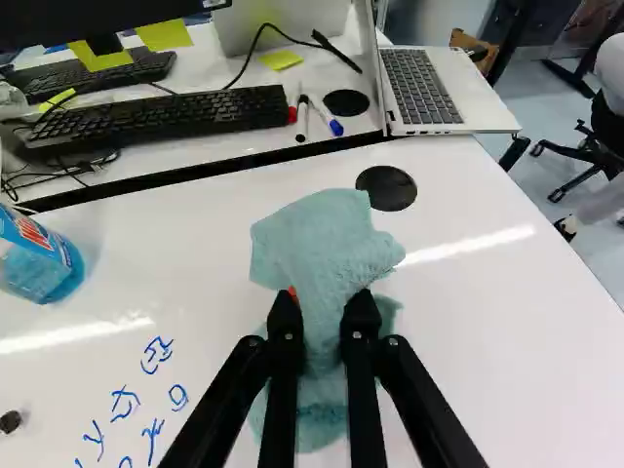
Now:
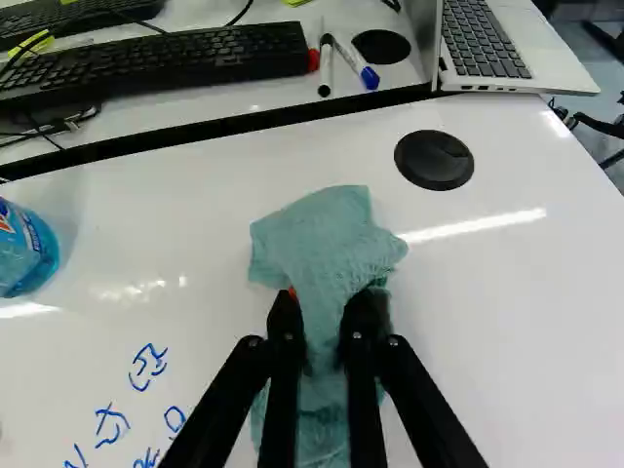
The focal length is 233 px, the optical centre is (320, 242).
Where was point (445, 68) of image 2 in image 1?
[393, 119]
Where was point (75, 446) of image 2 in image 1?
[93, 421]
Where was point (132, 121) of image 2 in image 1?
[146, 164]
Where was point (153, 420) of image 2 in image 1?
[159, 397]
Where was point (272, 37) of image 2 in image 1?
[260, 98]
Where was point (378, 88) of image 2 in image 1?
[342, 135]
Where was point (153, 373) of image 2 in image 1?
[161, 360]
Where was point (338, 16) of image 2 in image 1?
[313, 79]
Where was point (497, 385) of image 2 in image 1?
[434, 358]
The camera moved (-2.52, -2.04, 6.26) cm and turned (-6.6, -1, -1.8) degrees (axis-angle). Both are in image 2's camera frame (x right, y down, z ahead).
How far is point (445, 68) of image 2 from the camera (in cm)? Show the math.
Same point in image 1: (393, 119)
Lens distortion: small
Corrected for the turn = (393, 119) rotated by (6.6, 1, 1.8) degrees = (408, 84)
Shift in x = 408 - 445 = -37 px
Pixels from centre = 408 - 320 = 88 px
Depth = (focal length * move right - pixels from centre * move ahead) / shift = (233 * (-2.52) - 88 * 6.26) / (-37) = (-587.16 - 550.88) / (-37) = -1138.04 / (-37) = 30.8 cm
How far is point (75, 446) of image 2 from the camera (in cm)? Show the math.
Same point in image 1: (93, 421)
Lens distortion: too large to triangulate
Estimated depth: about 16.7 cm
